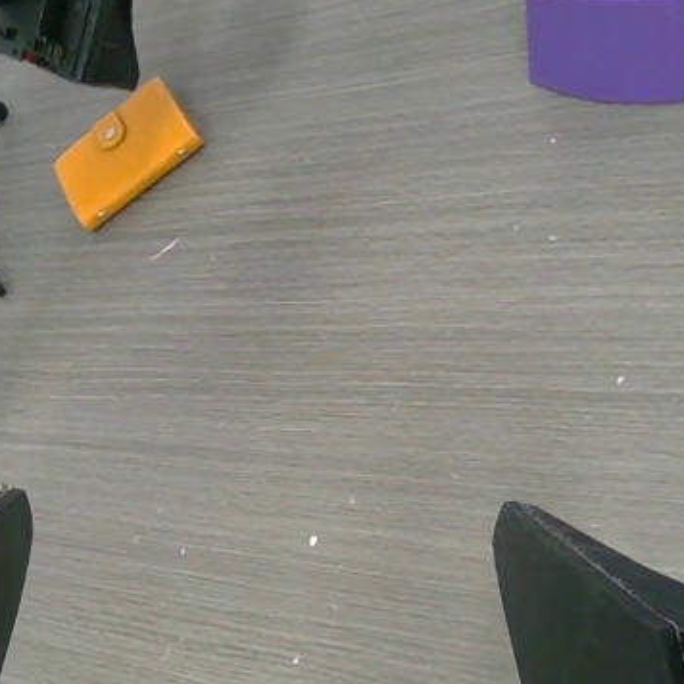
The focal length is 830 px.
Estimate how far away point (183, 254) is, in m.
0.560
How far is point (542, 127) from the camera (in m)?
0.472
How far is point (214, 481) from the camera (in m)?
0.483
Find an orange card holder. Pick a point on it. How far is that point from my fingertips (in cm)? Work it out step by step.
Where the fingertips would meet: at (252, 520), depth: about 14.9 cm
Orange card holder: at (143, 139), depth: about 59.3 cm
Forward = object depth - fingertip depth = 59.3 - 14.9 = 44.4 cm
Right of the fingertips: about -8.8 cm
Down from the fingertips: about -22.2 cm
Distance = sqrt(forward^2 + right^2 + down^2) = sqrt(44.4^2 + (-8.8)^2 + (-22.2)^2) = 50.4 cm
